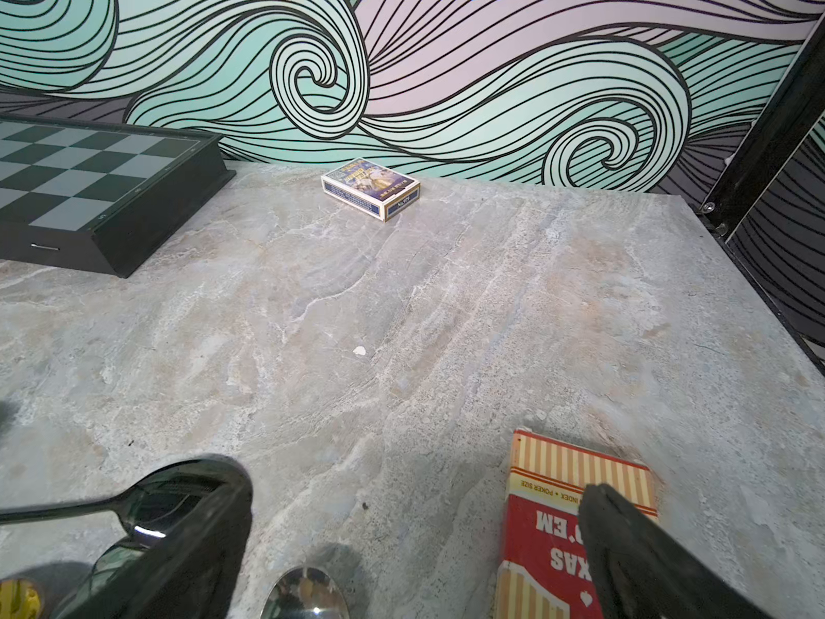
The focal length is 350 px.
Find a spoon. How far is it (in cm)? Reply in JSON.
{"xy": [303, 596], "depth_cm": 14.7}
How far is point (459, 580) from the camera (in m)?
0.15
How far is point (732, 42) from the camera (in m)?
0.34
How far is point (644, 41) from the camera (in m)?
0.35
